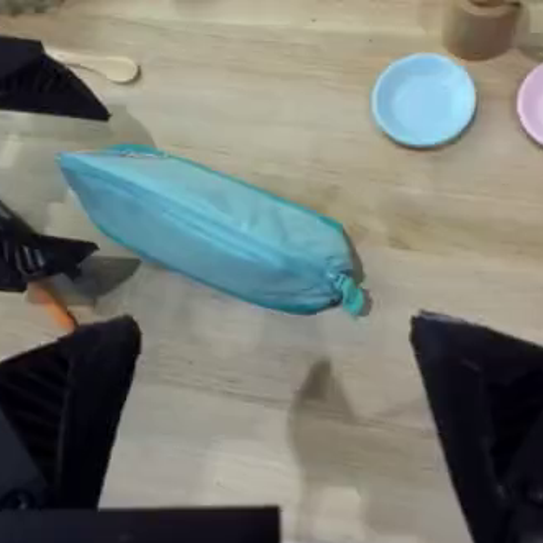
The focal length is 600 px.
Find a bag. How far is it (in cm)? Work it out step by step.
Position in the image: (192, 219)
Edges: (60, 163), (361, 290)
Apparent size = √((361 − 60)² + (290 − 163)²) = 327 px
Actual size ≈ 22.8 cm
Distance = focal length × actual size ÷ apparent size = 600 × 22.8 ÷ 327 = 41.8 cm
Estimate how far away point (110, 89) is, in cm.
53.7
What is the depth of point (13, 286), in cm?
40.5
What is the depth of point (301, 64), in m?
0.510
